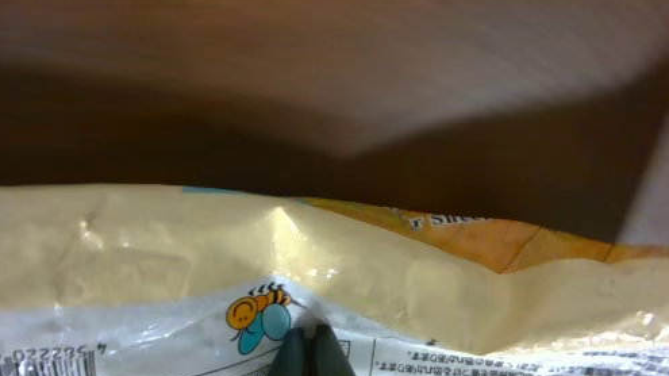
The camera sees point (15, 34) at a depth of 6.9 cm.
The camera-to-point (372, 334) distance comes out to 9.3 cm.
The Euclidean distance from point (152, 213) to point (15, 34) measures 3.7 cm.
